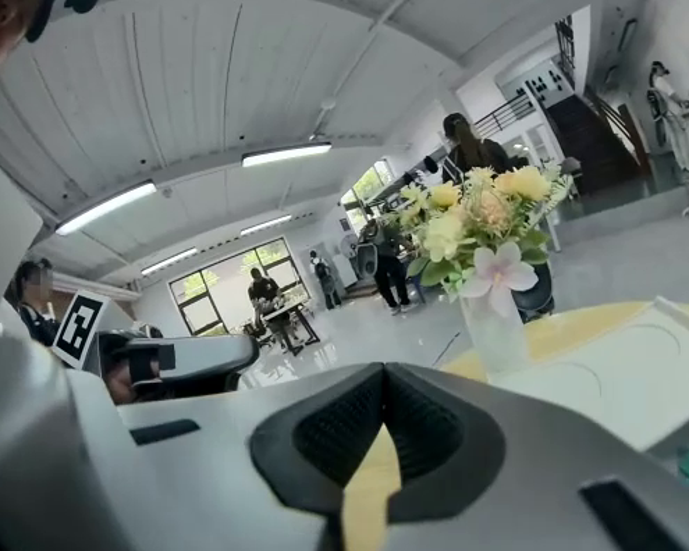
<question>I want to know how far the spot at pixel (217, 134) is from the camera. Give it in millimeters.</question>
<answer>Approximately 1944 millimeters.</answer>
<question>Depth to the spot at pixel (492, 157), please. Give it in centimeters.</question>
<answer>Approximately 90.5 centimeters.</answer>
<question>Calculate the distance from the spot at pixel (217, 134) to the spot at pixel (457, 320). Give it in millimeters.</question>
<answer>Approximately 3231 millimeters.</answer>
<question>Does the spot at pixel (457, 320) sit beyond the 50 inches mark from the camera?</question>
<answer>Yep.</answer>
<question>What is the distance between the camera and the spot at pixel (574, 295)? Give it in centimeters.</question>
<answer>Approximately 103.2 centimeters.</answer>
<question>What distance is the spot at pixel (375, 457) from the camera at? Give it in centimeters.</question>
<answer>Approximately 26.9 centimeters.</answer>
